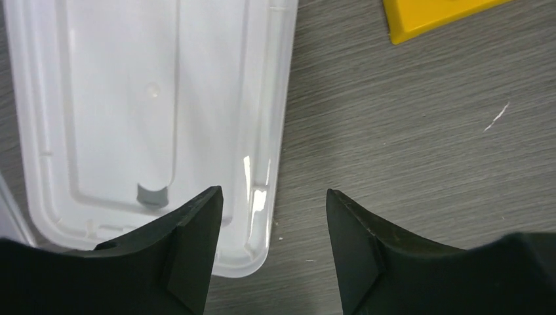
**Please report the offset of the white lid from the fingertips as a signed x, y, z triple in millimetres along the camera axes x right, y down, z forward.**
(-100, -56, 81)

